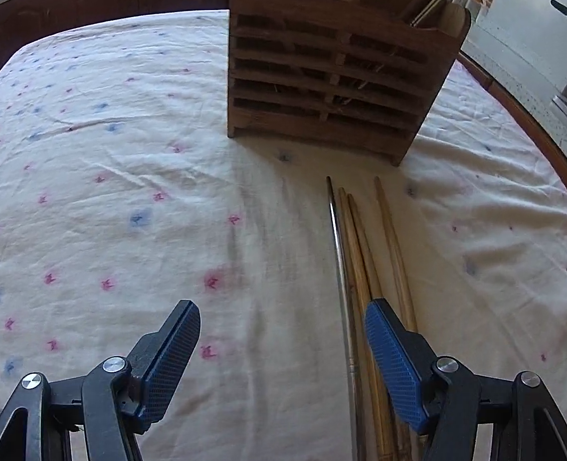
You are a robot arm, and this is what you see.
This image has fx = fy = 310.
Operator: Work out which of the spot at pixel (274, 433) and the spot at pixel (143, 358) is closer to the camera.
Robot: the spot at pixel (143, 358)
Operator: Depth-wise, which is further back, the spot at pixel (17, 186) or the spot at pixel (512, 254)?
Robot: the spot at pixel (512, 254)
Operator: Could you work out the distance between the spot at pixel (143, 358) and the spot at pixel (17, 186)? Roughly is fine.
Robot: ~19cm
Operator: Can you tell me which is farther away, the spot at pixel (64, 78) or the spot at pixel (532, 340)?
Robot: the spot at pixel (64, 78)
Operator: I want to know how far the spot at pixel (355, 295) is from the camera. Roughly is fine.
Robot: ~16cm
